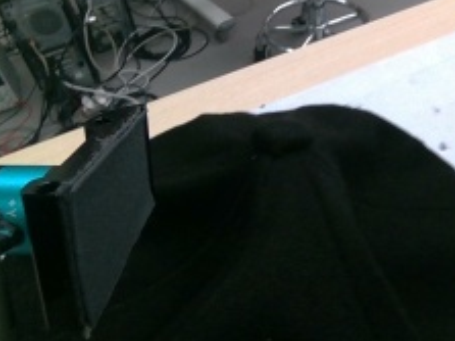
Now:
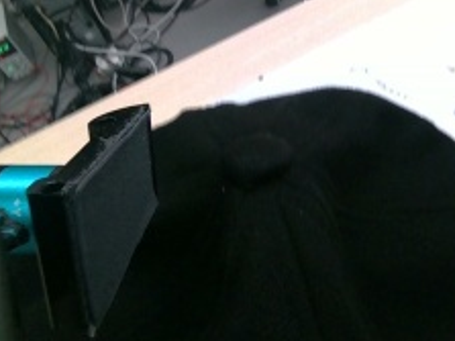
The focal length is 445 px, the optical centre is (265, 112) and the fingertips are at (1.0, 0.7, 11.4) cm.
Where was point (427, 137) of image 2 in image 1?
[420, 151]
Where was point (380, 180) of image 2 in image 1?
[377, 181]
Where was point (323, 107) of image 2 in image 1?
[330, 115]
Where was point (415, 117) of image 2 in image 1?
[408, 136]
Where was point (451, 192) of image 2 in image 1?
[449, 195]
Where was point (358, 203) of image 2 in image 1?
[356, 198]
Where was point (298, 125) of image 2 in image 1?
[311, 123]
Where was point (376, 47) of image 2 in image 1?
[368, 88]
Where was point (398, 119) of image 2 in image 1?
[395, 135]
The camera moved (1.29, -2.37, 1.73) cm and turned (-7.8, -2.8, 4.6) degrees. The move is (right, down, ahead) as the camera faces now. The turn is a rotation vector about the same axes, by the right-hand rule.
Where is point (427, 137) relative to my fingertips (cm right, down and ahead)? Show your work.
Same point in image 1: (420, 151)
Lens distortion: small
With the camera's turn undone = (420, 151) rotated by (7.8, 2.8, -4.6) degrees = (445, 77)
Parallax in y = 77 - 137 = -60 px
Pixels from centre = 77 - 112 = -35 px
Depth = (focal length * move down - pixels from centre * move ahead) / parallax = (445 * (-2.37) - (-35) * 1.73) / (-60) = (-1054.65 - (-60.55)) / (-60) = -994.1 / (-60) = 16.6 cm
Right of the camera = (x - centre x) * depth / focal length = (427 - 265) * 16.6 / 445 = 6.0 cm
Down from the camera = (y - centre y) * depth / focal length = (137 - 112) * 16.6 / 445 = 0.9 cm
From the fingertips = (right, down, depth) - fingertips = (6.0, 0.9, 16.6) - (1.0, 0.7, 11.4) = (5.0, 0.2, 5.2) cm
Would the fingertips close on that exact spot? no
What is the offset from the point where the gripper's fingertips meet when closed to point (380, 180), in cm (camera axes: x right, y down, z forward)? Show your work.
Same point in image 1: (377, 181)
Lens distortion: small
With the camera's turn undone = (377, 181) rotated by (7.8, 2.8, -4.6) degrees = (402, 110)
Parallax in y = 110 - 180 = -70 px
Pixels from centre = 110 - 112 = -2 px
Depth = (focal length * move down - pixels from centre * move ahead) / parallax = (445 * (-2.37) - (-2) * 1.73) / (-70) = (-1054.65 - (-3.46)) / (-70) = -1051.19 / (-70) = 15.0 cm
Right of the camera = (x - centre x) * depth / focal length = (380 - 265) * 15.0 / 445 = 3.9 cm
Down from the camera = (y - centre y) * depth / focal length = (180 - 112) * 15.0 / 445 = 2.3 cm
From the fingertips = (right, down, depth) - fingertips = (3.9, 2.3, 15.0) - (1.0, 0.7, 11.4) = (2.9, 1.6, 3.6) cm
Would the fingertips close on that exact spot? no
